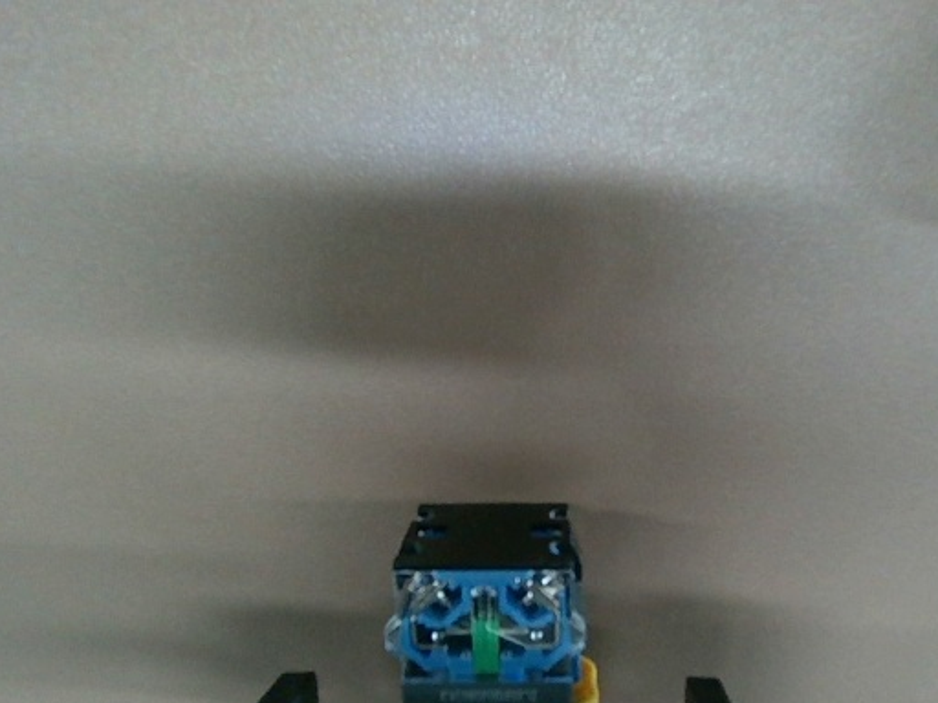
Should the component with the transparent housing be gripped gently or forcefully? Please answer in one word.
Gently
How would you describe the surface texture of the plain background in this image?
The background has a fine, grainy texture with a slight sheen.
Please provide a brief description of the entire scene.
A small component with black, blue, green and clear parts is seen at the bottom of the view against a plain greyish-beige surface, with a bit of yellow beside it. Two dark tips are visible at the lower edge, one on either side of the component. Soft shadows fall across the otherwise empty surface.
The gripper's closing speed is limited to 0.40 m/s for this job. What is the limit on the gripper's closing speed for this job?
The gripper's closing speed is limited to 0.40 m/s.
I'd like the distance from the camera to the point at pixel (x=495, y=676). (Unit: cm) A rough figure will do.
Approx. 13 centimeters.
